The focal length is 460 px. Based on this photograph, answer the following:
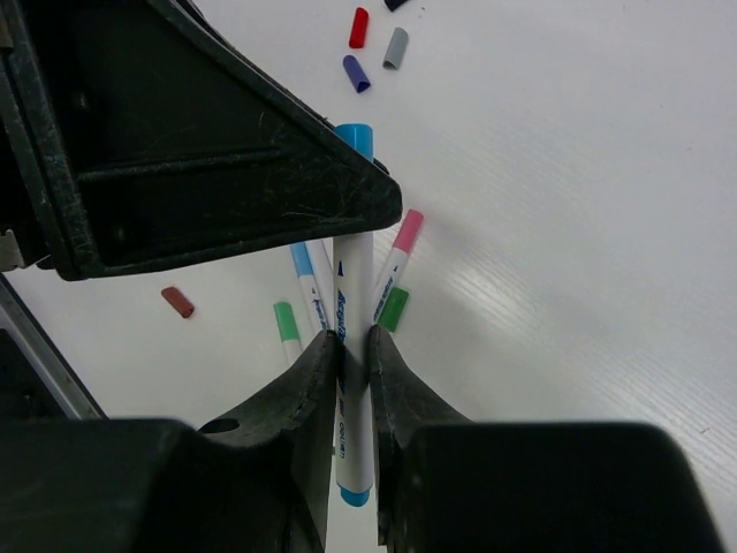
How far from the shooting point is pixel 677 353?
0.259m

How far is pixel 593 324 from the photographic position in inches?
10.89

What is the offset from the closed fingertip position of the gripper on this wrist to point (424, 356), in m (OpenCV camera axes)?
(0.041, 0.032, 0.157)

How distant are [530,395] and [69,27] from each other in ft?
0.907

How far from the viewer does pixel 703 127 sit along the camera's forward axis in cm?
27.7

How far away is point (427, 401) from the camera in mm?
87

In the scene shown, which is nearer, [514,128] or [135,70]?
[135,70]

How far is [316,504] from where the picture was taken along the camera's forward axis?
0.090 metres

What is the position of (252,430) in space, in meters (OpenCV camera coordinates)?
(-0.018, 0.023, 0.071)

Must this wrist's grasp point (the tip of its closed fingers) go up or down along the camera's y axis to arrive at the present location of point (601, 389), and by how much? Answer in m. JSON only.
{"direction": "down", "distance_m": 0.046}

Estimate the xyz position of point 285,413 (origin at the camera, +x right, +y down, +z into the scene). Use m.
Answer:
(-0.015, 0.024, 0.081)

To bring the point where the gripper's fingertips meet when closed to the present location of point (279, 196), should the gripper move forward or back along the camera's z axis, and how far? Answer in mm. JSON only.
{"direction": "back", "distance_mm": 31}

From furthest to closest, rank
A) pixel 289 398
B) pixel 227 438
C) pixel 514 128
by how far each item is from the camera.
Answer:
1. pixel 514 128
2. pixel 289 398
3. pixel 227 438

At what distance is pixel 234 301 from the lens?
364mm

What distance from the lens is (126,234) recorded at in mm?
110

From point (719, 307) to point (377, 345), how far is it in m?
0.238

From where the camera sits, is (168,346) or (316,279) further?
(168,346)

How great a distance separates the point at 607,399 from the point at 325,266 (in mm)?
205

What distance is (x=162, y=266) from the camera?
11.3 cm

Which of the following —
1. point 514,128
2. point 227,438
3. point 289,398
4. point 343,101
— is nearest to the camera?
point 227,438

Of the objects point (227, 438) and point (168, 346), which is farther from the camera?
point (168, 346)

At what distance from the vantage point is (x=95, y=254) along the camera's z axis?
0.103m

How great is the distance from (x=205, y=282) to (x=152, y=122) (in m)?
0.287

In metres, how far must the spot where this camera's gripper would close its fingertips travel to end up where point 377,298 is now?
0.172

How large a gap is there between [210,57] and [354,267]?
0.068 metres

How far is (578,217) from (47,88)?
0.282 m

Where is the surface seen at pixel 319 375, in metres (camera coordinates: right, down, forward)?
(-0.011, 0.021, 0.103)
